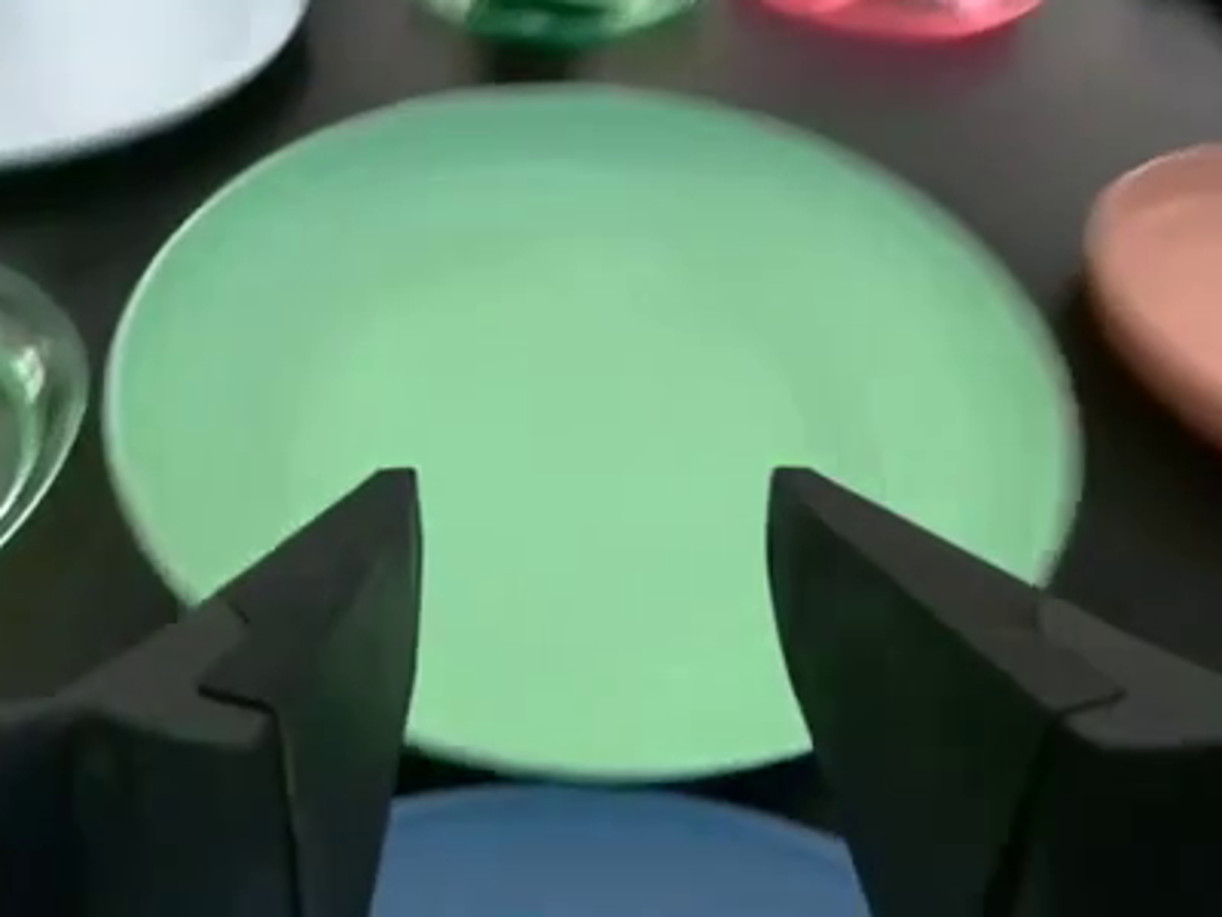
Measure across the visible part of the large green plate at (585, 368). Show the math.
Physical size ≈ 24.4 cm
Opposite edges: (105, 434), (1079, 434)
Size in the image = 1079 - 105 = 974 px
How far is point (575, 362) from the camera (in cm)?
30.5
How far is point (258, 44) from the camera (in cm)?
43.9
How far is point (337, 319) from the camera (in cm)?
31.4
